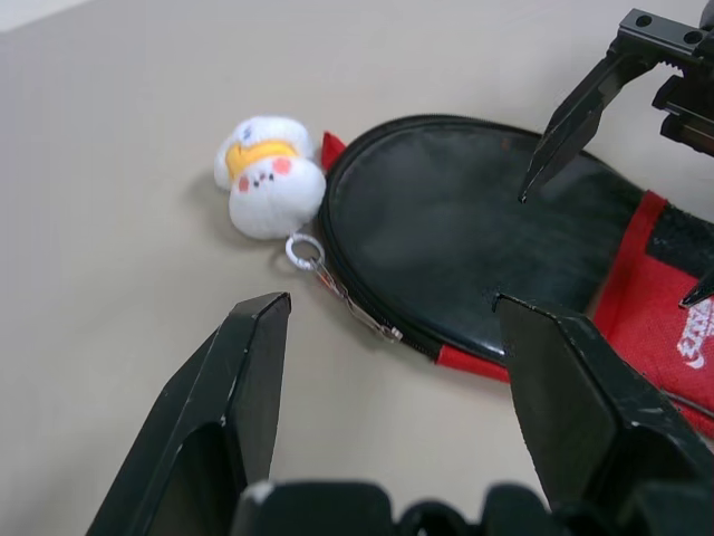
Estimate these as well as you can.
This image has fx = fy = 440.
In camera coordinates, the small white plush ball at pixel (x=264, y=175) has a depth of 19.8 centimeters.
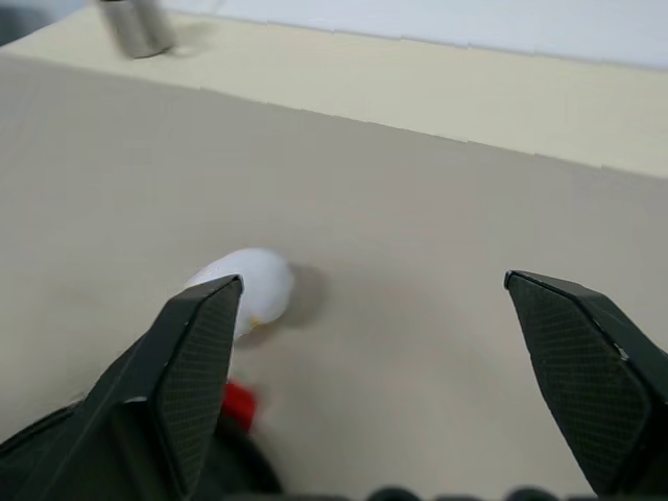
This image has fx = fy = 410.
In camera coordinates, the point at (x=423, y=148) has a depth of 35.5 centimeters.
